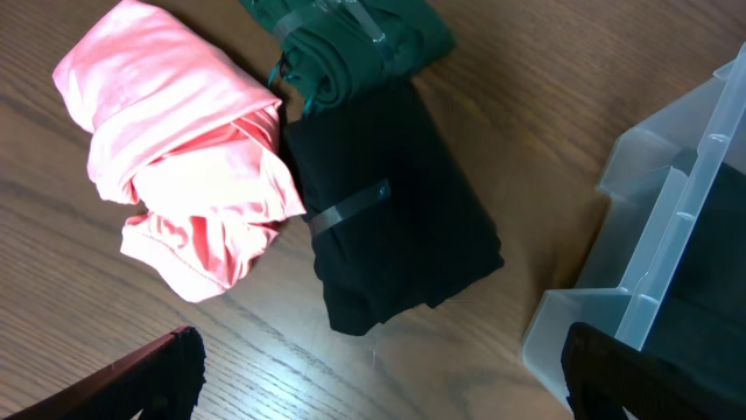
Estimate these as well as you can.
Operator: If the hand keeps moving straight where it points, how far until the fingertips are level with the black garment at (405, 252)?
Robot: Looks like 16.4 centimeters.
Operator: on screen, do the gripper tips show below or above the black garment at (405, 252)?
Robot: The gripper tips appear below the black garment at (405, 252) in the shot.
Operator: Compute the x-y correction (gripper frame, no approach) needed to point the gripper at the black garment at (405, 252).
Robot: It's 2.2 centimeters to the right and 7.7 centimeters down in the gripper's frame.
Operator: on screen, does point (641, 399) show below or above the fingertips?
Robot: Point (641, 399) appears below the fingertips in the picture.
